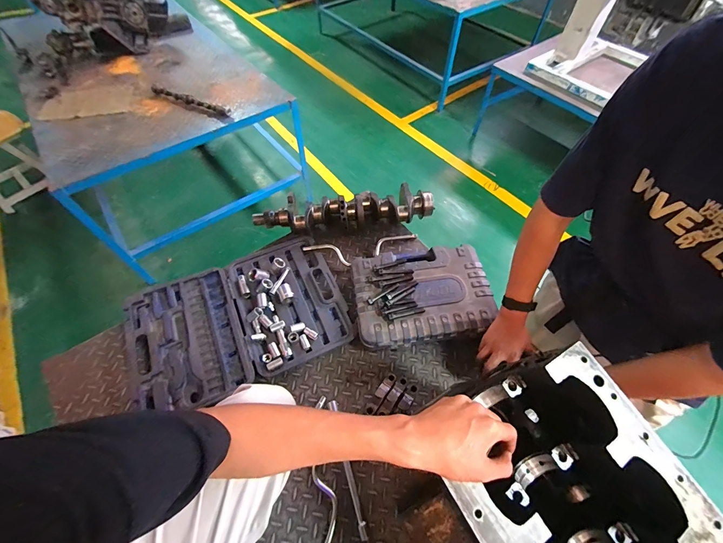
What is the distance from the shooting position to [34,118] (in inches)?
51.35

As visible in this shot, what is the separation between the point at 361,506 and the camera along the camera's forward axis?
665 mm

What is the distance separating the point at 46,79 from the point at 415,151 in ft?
7.01

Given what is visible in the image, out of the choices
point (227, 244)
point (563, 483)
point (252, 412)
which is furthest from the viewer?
point (227, 244)

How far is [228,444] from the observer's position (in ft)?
1.12

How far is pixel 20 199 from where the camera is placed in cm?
182.9

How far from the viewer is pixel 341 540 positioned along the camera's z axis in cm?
63.7

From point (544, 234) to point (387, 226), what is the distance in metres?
0.52

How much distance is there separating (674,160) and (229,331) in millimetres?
958

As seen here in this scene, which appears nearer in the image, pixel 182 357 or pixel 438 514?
pixel 438 514

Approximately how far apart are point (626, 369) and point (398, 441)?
1.677 feet

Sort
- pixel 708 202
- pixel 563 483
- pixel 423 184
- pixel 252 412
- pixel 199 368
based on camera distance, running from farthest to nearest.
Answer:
pixel 423 184, pixel 199 368, pixel 563 483, pixel 708 202, pixel 252 412

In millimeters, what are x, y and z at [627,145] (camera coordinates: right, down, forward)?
(424, -201, 499)

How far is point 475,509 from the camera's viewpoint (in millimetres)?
349

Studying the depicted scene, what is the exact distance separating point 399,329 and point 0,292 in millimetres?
2027

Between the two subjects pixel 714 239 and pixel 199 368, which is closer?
pixel 714 239

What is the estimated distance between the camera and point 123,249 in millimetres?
1481

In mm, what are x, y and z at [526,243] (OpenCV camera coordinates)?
(348, -59, 663)

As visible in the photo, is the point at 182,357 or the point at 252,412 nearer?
the point at 252,412

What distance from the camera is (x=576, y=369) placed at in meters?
0.42

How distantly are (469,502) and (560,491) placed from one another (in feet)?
1.00

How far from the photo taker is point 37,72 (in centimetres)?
143.6

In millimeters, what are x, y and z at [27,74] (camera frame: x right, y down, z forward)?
(-1521, -898, 1427)
